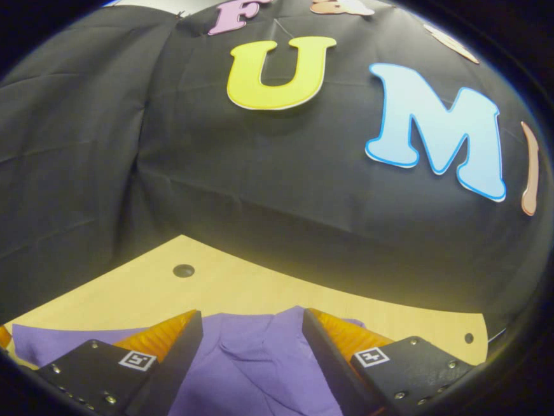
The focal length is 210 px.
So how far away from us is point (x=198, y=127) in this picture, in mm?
roughly 534 mm
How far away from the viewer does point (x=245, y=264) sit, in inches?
roughly 20.5 in
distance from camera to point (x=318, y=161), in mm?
roughly 433 mm
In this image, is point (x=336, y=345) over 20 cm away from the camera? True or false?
false
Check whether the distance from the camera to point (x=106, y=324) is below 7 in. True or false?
false
